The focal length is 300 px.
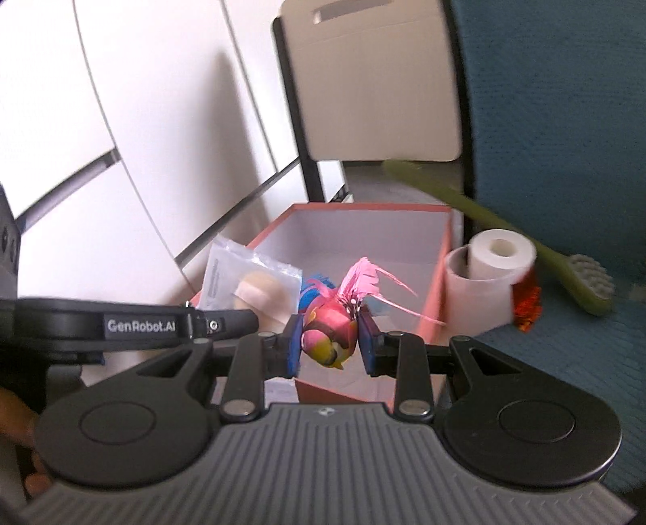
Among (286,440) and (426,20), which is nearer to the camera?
(286,440)

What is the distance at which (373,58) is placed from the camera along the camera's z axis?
1.299 feet

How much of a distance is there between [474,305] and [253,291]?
0.27 meters

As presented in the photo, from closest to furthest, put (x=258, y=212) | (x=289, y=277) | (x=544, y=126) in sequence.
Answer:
1. (x=289, y=277)
2. (x=544, y=126)
3. (x=258, y=212)

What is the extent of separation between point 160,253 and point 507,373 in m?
0.54

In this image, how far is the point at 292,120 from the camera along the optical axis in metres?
0.54

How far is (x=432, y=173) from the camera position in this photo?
459 mm

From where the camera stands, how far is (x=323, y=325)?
5.23 inches

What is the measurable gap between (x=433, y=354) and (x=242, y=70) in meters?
0.72

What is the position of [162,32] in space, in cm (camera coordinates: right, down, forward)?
(-31.6, -41.9, 38.6)

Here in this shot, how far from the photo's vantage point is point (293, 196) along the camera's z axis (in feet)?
2.67

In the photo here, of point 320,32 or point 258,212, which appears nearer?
point 320,32

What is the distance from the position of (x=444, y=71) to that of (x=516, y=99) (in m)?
0.11

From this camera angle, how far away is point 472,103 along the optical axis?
0.34 meters

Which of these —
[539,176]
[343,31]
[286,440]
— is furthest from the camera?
[343,31]

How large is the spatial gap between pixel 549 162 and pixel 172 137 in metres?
0.63

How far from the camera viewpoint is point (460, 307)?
0.34 m

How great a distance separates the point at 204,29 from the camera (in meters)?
0.47

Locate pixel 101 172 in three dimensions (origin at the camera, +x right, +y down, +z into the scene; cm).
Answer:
(-35.7, -12.6, 35.9)

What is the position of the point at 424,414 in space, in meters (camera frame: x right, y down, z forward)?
(0.020, 0.034, 0.054)

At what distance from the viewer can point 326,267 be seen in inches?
22.57

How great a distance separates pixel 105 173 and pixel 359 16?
1.544 ft

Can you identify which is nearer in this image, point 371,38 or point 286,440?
point 286,440
